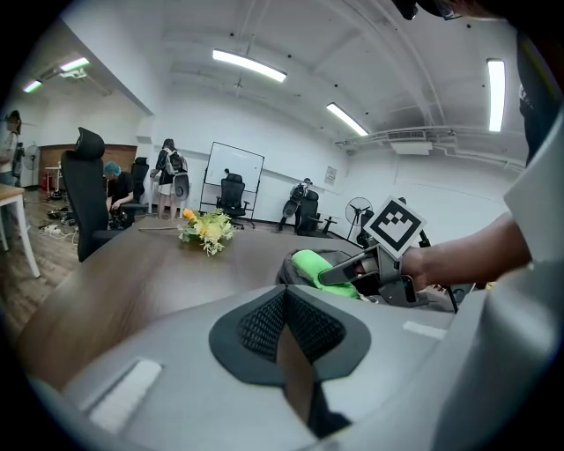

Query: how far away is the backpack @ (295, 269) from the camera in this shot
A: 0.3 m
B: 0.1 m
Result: A
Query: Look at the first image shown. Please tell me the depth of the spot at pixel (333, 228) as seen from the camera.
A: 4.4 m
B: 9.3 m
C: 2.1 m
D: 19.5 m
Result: A
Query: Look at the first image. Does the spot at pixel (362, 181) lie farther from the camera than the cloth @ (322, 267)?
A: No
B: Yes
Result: B
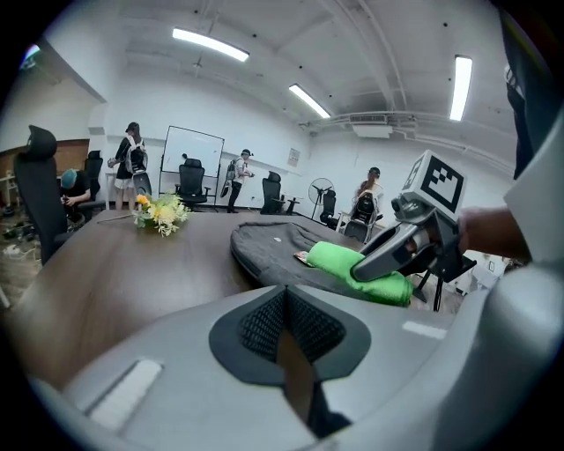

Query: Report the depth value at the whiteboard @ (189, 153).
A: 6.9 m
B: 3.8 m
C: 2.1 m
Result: C
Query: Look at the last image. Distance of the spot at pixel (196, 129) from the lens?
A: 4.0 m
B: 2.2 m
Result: B
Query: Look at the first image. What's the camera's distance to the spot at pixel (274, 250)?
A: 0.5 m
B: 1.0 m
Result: A
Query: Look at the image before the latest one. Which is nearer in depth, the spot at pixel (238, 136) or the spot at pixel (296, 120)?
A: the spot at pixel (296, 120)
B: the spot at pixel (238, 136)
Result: B
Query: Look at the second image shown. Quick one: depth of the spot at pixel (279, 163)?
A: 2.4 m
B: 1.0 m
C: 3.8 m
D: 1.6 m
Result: C
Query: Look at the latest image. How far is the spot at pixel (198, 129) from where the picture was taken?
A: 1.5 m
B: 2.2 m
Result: B
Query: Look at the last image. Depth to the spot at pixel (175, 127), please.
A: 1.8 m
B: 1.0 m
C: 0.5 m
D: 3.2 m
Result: A
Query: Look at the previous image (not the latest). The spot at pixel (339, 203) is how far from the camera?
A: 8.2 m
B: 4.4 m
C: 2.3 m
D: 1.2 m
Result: B
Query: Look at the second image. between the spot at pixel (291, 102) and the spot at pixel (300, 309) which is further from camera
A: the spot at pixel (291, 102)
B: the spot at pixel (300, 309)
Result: A
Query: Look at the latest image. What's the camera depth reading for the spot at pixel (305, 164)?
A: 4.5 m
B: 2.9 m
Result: A
